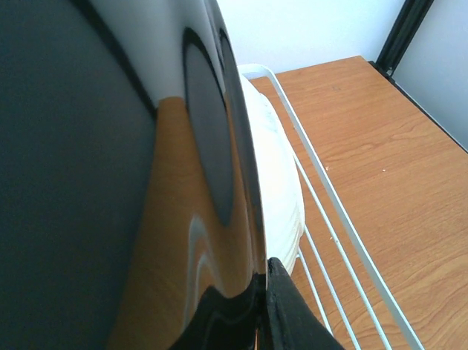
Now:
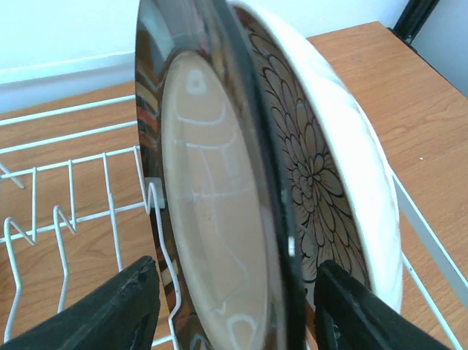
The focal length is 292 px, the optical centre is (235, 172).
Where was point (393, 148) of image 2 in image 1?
[360, 161]
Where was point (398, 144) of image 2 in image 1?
[365, 158]
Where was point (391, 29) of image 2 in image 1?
[374, 62]
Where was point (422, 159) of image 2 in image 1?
[384, 171]
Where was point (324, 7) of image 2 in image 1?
[308, 45]
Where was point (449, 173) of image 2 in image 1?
[406, 182]
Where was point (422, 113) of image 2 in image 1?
[389, 132]
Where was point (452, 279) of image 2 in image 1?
[354, 243]
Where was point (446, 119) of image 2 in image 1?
[410, 138]
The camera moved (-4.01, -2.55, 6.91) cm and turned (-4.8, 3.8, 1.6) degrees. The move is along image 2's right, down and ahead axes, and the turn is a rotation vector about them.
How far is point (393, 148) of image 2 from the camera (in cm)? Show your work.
Match in image 1: (360, 161)
Lens distortion: small
With the camera's turn undone = (360, 161) rotated by (4.8, -3.8, -1.6) degrees = (338, 134)
Disparity in x = 338 - 393 = -55 px
Pixels from centre = 338 - 235 = 103 px
Depth = (focal length * move right - pixels from centre * move ahead) / disparity = (292 * (-4.01) - 103 * 6.91) / (-55) = (-1170.92 - 711.73) / (-55) = -1882.65 / (-55) = 34.2 cm
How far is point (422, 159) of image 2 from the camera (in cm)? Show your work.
Match in image 1: (384, 171)
Lens distortion: small
With the camera's turn undone = (384, 171) rotated by (4.8, -3.8, -1.6) degrees = (361, 143)
Disparity in x = 361 - 422 = -61 px
Pixels from centre = 361 - 235 = 126 px
Depth = (focal length * move right - pixels from centre * move ahead) / disparity = (292 * (-4.01) - 126 * 6.91) / (-61) = (-1170.92 - 870.66) / (-61) = -2041.58 / (-61) = 33.5 cm
